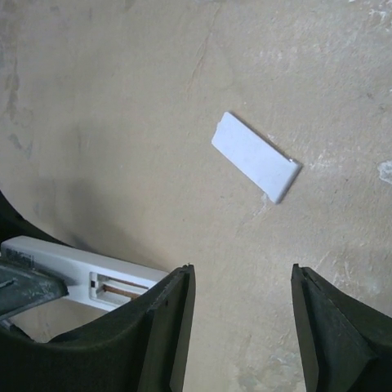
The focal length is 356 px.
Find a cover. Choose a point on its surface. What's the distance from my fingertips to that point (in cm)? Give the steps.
Where the fingertips would meet: at (243, 263), depth ≈ 14.8 cm
Cover: at (255, 157), depth ≈ 20.9 cm
Forward = object depth − fingertip depth = 20.9 − 14.8 = 6.1 cm
Right of the fingertips ≈ 0.6 cm
Down from the fingertips ≈ -5.1 cm
Straight-line distance = √(forward² + right² + down²) = √(6.1² + 0.6² + (-5.1)²) = 8.0 cm
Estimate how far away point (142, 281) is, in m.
0.256
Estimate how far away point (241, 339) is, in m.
0.233
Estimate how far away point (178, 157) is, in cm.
25.3
